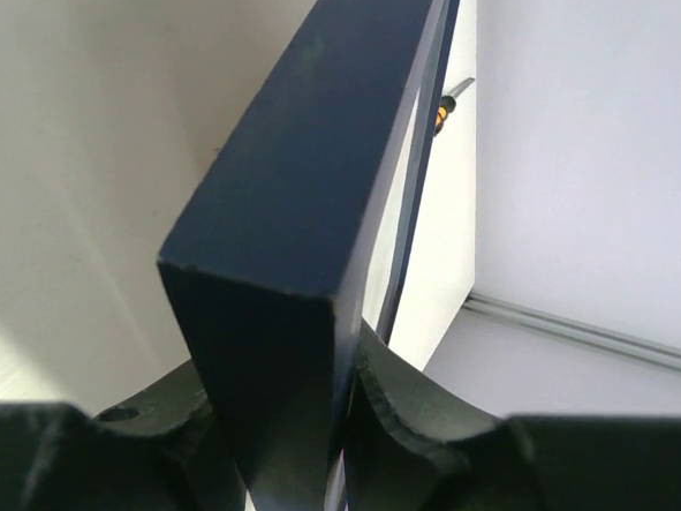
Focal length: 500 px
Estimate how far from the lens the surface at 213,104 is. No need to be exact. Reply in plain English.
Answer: From where the picture was taken, the surface at 213,104 is about 29 centimeters away.
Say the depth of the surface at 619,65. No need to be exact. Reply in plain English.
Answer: The camera is separated from the surface at 619,65 by 63 centimeters.
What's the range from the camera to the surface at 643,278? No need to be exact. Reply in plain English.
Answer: The camera is separated from the surface at 643,278 by 78 centimeters.
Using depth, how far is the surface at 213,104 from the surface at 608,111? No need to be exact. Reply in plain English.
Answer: Taking depth into account, the surface at 213,104 and the surface at 608,111 are 57 centimeters apart.
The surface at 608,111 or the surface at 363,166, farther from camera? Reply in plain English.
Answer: In this photo, of the surface at 608,111 and the surface at 363,166, the more distant one is the surface at 608,111.
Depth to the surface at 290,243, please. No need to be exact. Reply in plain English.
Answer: Measured from the camera, the surface at 290,243 is 6 centimeters away.
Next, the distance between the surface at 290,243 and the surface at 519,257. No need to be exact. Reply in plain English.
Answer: The 3D distance between the surface at 290,243 and the surface at 519,257 comes to 87 centimeters.
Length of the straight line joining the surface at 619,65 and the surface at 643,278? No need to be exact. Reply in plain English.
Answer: The real-world distance between the surface at 619,65 and the surface at 643,278 is approximately 33 centimeters.
